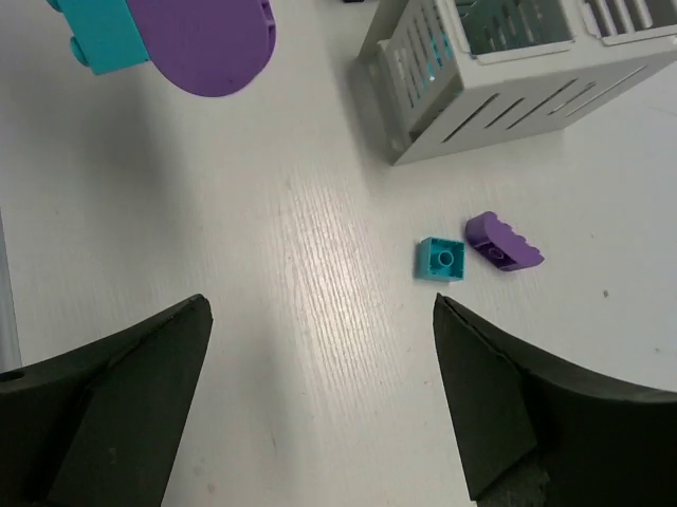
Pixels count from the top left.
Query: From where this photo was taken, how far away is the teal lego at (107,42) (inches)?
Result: 5 inches.
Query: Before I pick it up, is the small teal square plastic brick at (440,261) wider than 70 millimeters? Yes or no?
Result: No.
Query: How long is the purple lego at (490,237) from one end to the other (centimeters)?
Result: 6 centimeters.
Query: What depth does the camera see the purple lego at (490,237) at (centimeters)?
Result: 34 centimeters.
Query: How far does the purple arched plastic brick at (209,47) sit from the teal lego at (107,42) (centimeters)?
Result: 3 centimeters.
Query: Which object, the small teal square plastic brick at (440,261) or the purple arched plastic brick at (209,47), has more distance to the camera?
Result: The small teal square plastic brick.
